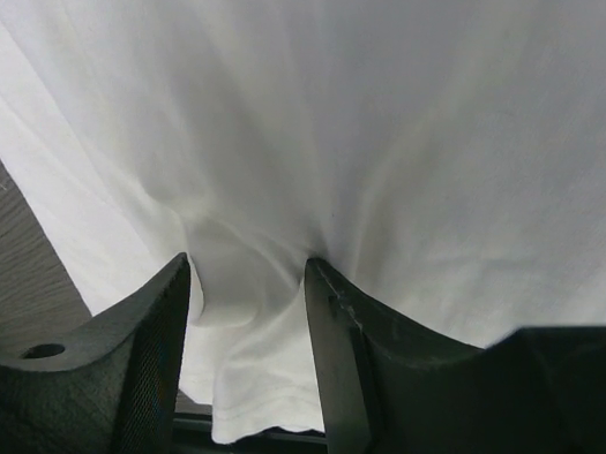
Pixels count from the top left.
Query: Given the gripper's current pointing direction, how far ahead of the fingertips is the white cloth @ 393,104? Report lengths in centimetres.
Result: Estimated 0.7 centimetres.
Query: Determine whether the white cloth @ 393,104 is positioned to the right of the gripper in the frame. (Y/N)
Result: Y.
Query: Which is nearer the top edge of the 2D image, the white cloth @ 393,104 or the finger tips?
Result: The white cloth @ 393,104 is closer to the top edge than the finger tips.
